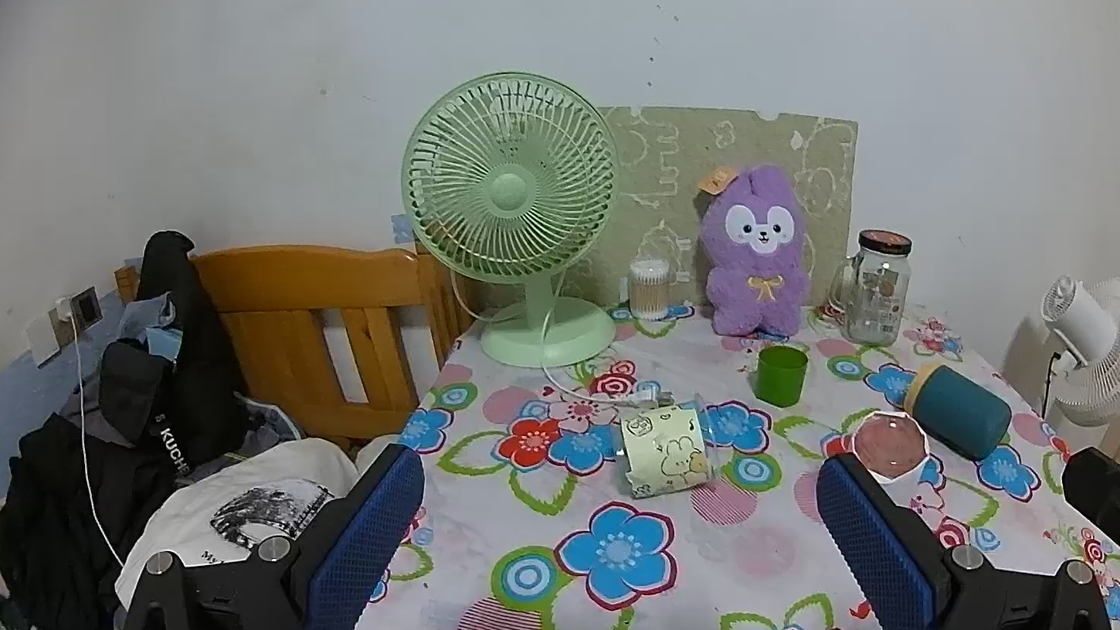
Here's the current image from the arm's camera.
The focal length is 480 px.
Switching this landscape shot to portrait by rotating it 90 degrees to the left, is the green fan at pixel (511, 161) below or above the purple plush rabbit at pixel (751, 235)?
below
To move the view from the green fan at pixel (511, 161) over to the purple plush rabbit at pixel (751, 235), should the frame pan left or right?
right
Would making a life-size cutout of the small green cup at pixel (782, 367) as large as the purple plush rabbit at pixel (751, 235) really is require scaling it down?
no
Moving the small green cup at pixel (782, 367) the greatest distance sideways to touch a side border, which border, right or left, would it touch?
left
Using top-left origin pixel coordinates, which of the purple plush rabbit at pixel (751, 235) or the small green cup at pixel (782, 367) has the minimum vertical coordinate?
the purple plush rabbit
